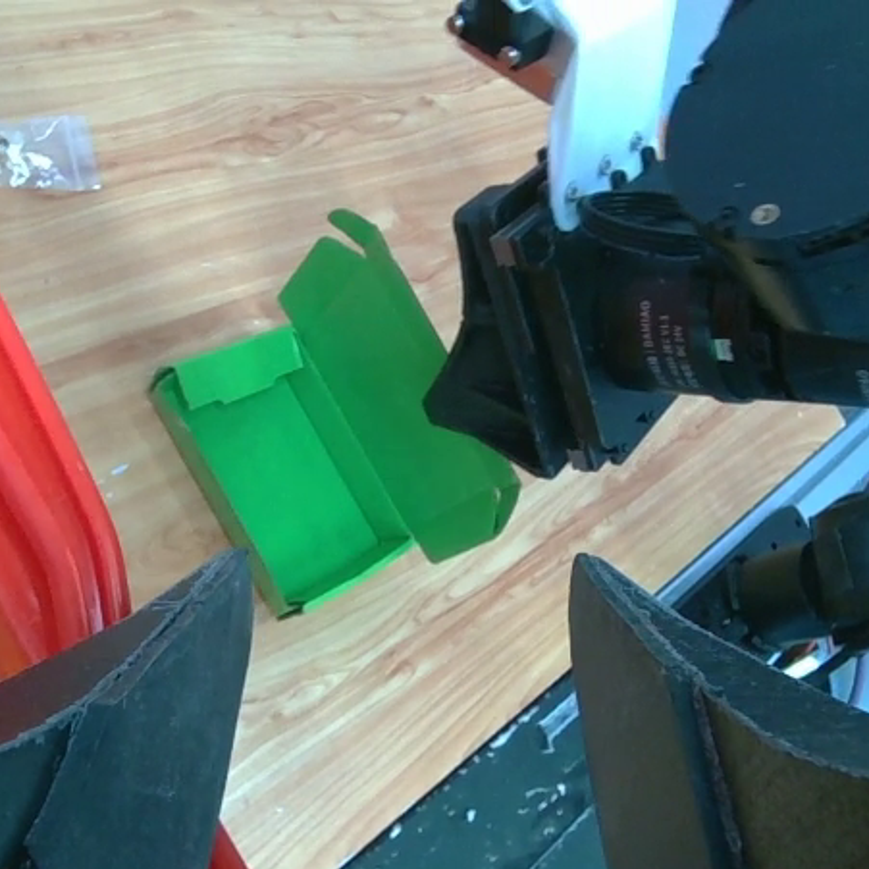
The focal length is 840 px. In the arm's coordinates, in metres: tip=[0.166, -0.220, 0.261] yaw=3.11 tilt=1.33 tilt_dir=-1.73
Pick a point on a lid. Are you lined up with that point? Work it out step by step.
Lid: at (386, 384)
Spot straight below the gripper: (122, 717)
Error right in the image ≈ 0.085 m
Error up in the image ≈ 0.152 m
Image right, in the arm's axes = (cos(yaw), sin(yaw)) = (cos(3.11), sin(3.11)) = (-1.000, 0.032)
Image up, in the arm's axes = (-sin(yaw), cos(yaw)) = (-0.032, -1.000)
Move = error right × image right + error up × image up = 0.085 × (-1.000, 0.032) + 0.152 × (-0.032, -1.000) = (-0.090, -0.149) m
New position = tip + move = (0.166, -0.220) + (-0.090, -0.149) = (0.076, -0.369) m
Distance to move = √((-0.090)² + (-0.149)²) = 0.174 m
Lined up (within 0.02 m)? 0.174 ≥ 0.02, so no
